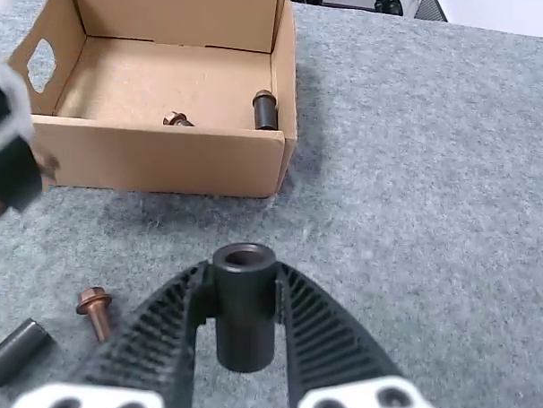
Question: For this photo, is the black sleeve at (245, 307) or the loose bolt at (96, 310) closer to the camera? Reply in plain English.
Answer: The black sleeve is nearer.

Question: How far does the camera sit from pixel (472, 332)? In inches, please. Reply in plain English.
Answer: About 9.9 inches from the camera.

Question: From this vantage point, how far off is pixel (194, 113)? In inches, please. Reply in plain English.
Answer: 12.8 inches, roughly.

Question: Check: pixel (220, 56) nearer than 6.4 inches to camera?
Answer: No.

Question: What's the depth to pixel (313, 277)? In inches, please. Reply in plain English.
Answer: About 10.4 inches.

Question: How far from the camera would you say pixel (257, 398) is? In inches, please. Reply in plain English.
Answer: 8.8 inches.

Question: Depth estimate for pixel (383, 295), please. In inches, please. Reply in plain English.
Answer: I'd say 10.3 inches.

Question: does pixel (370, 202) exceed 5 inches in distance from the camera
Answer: Yes.

